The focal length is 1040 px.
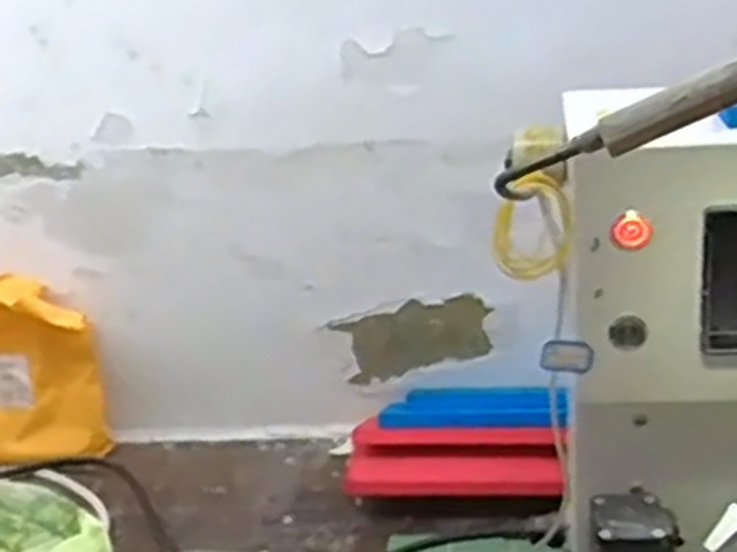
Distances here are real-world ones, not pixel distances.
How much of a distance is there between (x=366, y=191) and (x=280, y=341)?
0.518 ft

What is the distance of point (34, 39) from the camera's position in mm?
796

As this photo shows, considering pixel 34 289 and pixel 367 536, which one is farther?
pixel 34 289

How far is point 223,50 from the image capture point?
788 mm

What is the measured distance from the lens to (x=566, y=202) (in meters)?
0.54

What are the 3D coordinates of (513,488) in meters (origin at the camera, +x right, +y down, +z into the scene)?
(0.107, 0.157, 0.770)

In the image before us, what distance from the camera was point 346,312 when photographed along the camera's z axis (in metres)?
0.88

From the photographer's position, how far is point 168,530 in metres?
0.83

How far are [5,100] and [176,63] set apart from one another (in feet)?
0.47

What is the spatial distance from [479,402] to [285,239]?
0.673 feet

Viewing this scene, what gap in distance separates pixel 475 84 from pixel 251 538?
38.8 centimetres

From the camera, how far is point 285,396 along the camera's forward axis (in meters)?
0.91

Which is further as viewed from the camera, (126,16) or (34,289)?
(34,289)

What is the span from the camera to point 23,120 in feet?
2.71

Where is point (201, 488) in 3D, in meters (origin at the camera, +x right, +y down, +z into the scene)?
(-0.138, 0.176, 0.874)

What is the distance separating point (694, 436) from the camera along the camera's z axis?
616 millimetres

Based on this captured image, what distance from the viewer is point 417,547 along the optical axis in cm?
76.1

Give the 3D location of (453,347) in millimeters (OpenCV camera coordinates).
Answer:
(72, 61, 880)

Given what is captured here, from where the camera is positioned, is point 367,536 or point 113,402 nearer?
point 367,536

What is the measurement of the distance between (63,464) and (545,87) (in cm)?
51.5

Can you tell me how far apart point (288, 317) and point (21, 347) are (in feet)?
0.72
